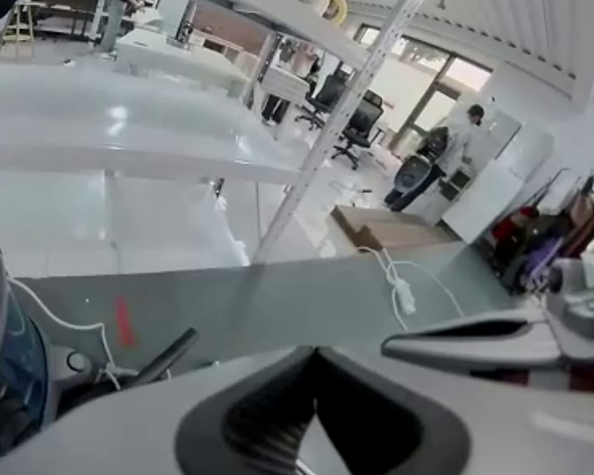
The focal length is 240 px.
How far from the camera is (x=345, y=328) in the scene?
2.708 feet

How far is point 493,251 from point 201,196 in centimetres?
328.1

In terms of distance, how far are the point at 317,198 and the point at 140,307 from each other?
1875 mm

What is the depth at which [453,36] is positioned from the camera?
279.7cm

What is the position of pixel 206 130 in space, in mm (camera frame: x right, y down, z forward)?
(-252, -292, 611)

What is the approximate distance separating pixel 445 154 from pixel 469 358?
348.6 centimetres

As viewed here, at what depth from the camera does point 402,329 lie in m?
0.940

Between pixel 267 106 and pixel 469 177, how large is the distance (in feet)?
9.514

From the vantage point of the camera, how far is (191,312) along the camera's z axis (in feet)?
2.045

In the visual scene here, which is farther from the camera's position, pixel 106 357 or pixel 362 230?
pixel 362 230

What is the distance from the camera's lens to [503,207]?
2279 millimetres

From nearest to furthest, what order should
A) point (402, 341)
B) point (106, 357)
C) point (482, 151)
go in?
point (402, 341) → point (106, 357) → point (482, 151)

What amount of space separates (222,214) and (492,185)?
301.3cm

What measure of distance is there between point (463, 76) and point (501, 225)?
102.81 inches

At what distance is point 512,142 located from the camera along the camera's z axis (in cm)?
218.7

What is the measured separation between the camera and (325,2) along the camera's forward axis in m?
0.486

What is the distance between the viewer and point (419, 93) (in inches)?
141.95

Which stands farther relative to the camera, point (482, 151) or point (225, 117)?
point (482, 151)

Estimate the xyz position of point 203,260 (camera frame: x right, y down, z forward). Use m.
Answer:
(-0.357, 0.090, 0.890)

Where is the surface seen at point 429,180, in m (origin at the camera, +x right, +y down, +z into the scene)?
(1.753, -0.750, 2.896)

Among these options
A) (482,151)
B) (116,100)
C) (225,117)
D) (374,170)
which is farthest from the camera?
(374,170)

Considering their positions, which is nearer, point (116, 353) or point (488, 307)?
point (116, 353)

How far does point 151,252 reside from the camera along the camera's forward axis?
0.800 metres
